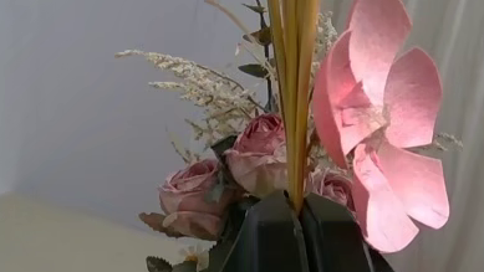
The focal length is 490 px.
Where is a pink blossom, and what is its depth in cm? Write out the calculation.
Pixel: (375, 97)
Edge pixels: (345, 32), (436, 228)
Size in the image = √((436 - 345)² + (228 - 32)²) = 216 px
True size ≈ 4.4 cm
Depth = focal length · true size / size in the image = 490 · 4.4 / 216 = 10.0 cm
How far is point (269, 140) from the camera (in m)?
0.204
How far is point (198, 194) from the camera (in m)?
0.224
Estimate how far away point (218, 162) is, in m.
0.230
